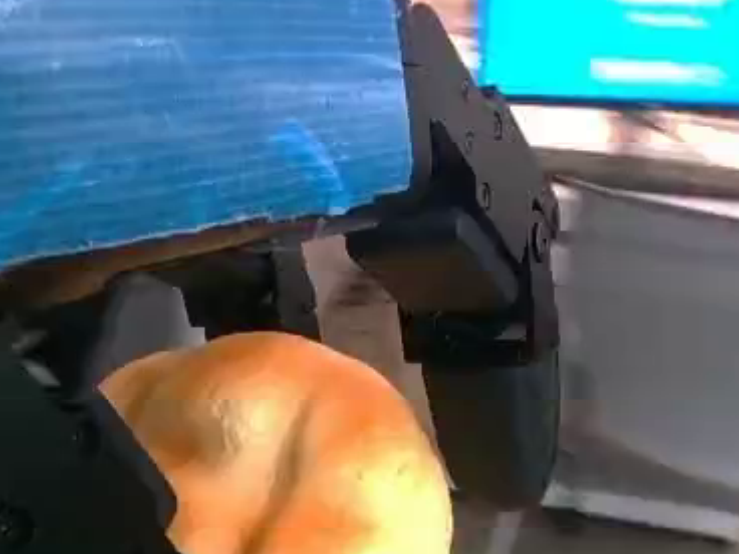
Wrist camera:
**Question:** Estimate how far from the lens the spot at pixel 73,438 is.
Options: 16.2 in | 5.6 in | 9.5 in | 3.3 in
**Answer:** 3.3 in

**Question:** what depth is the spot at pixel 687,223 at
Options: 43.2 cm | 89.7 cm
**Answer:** 89.7 cm

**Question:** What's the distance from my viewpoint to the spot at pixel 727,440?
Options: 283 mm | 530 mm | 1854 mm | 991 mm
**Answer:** 991 mm

